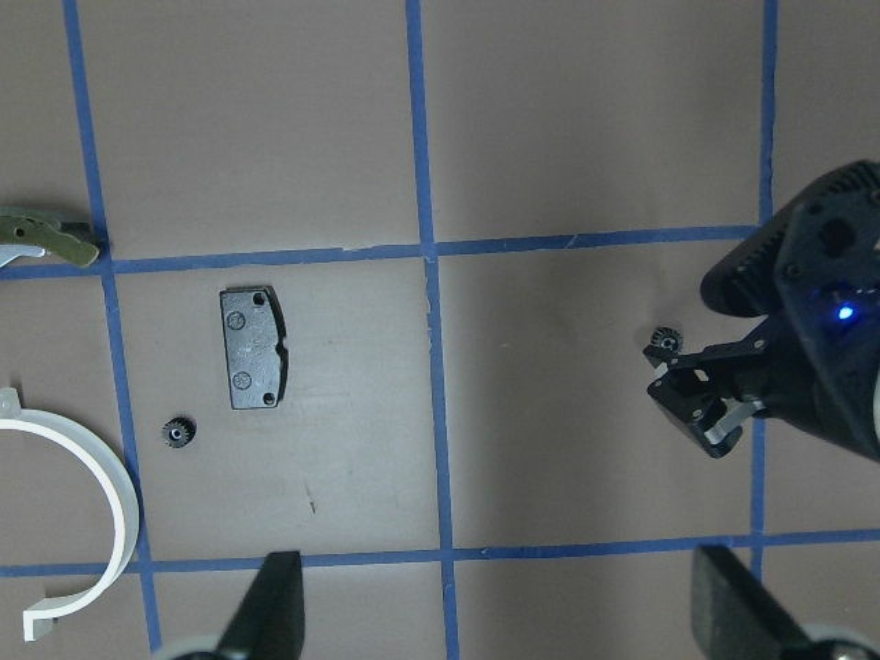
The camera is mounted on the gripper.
Do you know how far the fingertips are from the small black toothed bearing gear located at column 179, row 432 in millimeters? Around 382 mm to the small black toothed bearing gear located at column 179, row 432.
